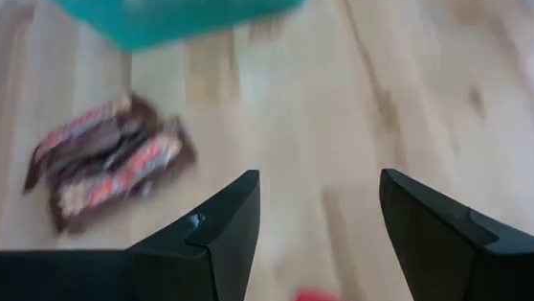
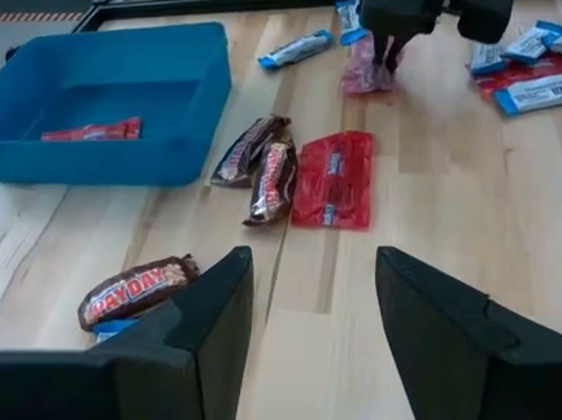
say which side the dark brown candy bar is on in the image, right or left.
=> left
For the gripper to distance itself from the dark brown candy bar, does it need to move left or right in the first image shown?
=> right
